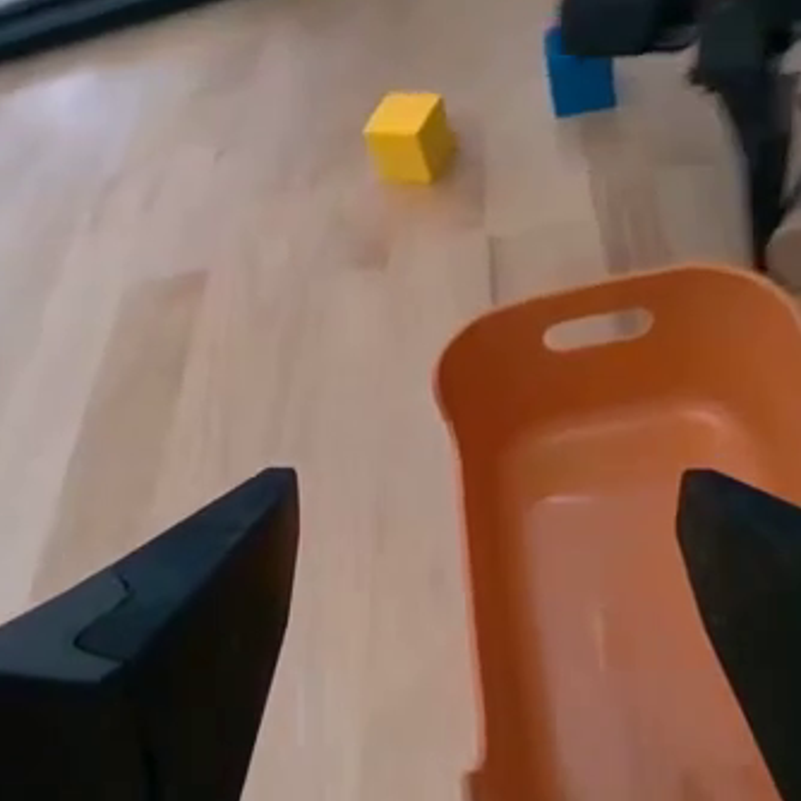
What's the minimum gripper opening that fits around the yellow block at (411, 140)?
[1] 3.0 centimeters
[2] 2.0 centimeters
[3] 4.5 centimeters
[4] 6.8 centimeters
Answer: 3
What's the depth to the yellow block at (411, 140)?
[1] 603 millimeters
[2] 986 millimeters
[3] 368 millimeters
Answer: 3
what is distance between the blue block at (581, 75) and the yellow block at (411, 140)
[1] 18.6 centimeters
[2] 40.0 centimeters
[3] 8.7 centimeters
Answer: 3
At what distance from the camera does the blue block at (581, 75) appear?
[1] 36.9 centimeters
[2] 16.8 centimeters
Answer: 1
